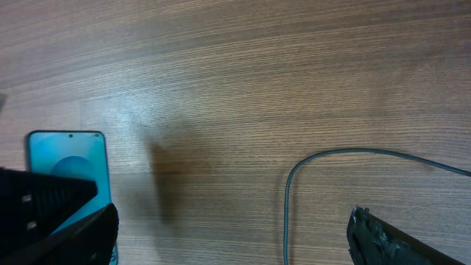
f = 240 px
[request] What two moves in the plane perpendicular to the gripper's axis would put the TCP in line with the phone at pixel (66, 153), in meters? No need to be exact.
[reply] left by 0.16 meters and down by 0.04 meters
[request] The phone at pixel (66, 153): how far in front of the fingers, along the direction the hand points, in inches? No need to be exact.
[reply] 5 inches
